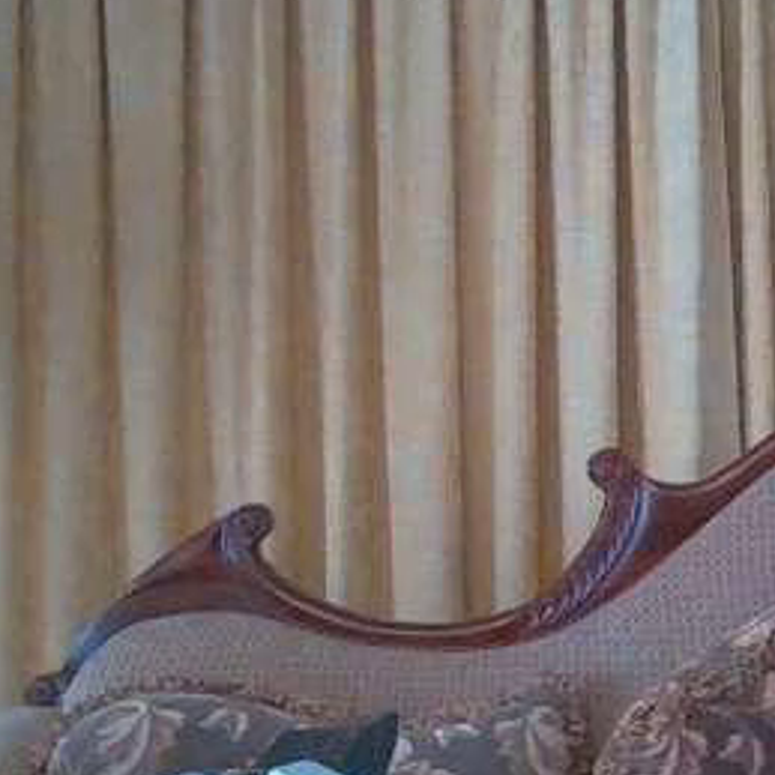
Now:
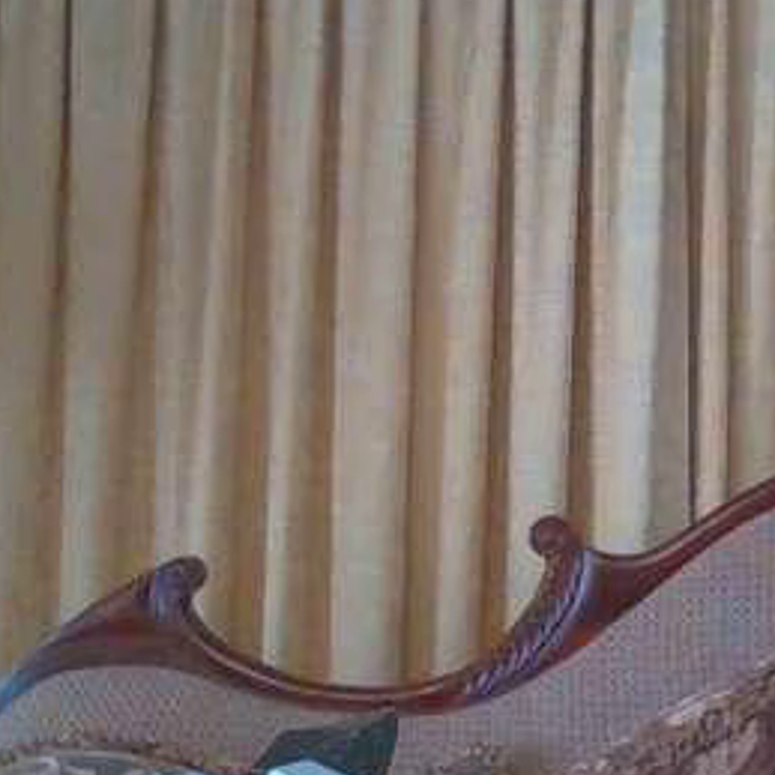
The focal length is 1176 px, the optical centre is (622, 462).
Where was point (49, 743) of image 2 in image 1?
[136, 688]
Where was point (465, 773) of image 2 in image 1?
[538, 702]
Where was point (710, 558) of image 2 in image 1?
[766, 484]
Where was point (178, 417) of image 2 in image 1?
[231, 370]
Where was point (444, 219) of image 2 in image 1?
[483, 161]
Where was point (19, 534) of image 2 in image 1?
[85, 492]
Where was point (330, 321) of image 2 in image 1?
[376, 268]
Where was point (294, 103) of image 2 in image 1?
[328, 51]
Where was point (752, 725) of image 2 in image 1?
out of view
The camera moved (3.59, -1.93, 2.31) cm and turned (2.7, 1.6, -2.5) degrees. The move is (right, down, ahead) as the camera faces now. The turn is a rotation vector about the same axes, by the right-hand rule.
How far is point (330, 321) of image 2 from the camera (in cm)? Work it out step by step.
In image 1: (376, 268)
Lens distortion: small
With the camera's turn undone = (376, 268) rotated by (-2.7, -1.6, 2.5) degrees = (351, 312)
Shift in x = 351 - 330 = 21 px
Pixels from centre = 351 - 622 = -271 px
Depth = (focal length * move right - pixels from centre * move ahead) / shift = (1176 * 3.59 - (-271) * 2.31) / 21 = (4221.84 - (-626.01)) / 21 = 4847.85 / 21 = 230.9 cm
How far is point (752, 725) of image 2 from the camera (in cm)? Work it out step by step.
In image 1: out of view, so can't triangulate
Estimated depth: about 147.4 cm
